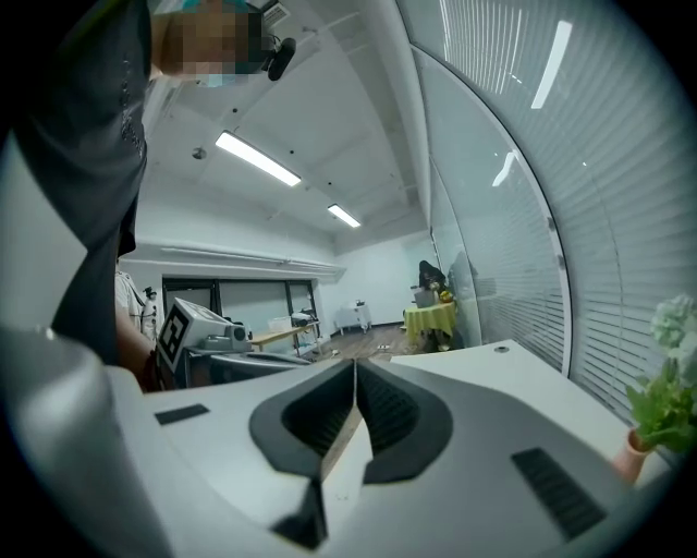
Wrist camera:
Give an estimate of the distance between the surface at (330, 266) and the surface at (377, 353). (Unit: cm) Roughly 252.8 centimeters
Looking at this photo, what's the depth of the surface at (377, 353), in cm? Roughly 279.1 centimeters
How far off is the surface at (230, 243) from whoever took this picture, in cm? Roughly 231.0 centimeters
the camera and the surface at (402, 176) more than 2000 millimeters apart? Yes
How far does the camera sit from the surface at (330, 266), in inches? Roughly 172.5 inches
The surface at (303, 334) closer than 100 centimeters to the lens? No
